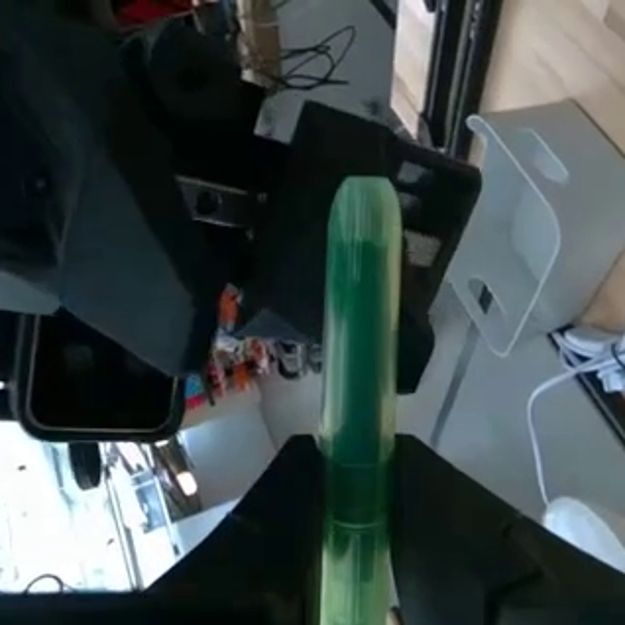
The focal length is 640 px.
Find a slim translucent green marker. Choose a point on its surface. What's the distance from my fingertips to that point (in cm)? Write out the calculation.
Where the fingertips would meet: pixel (359, 471), depth ≈ 11.0 cm
Slim translucent green marker: pixel (366, 234), depth ≈ 8.8 cm
Ahead = object depth - fingertip depth = 8.8 - 11.0 = -2.2 cm
Right of the fingertips ≈ -0.1 cm
Down from the fingertips ≈ -3.6 cm
Straight-line distance = √(ahead² + right² + down²) = √((-2.2)² + (-0.1)² + (-3.6)²) = 4.2 cm
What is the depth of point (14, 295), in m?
0.13
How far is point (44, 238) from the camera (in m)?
0.12
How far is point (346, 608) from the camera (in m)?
0.10
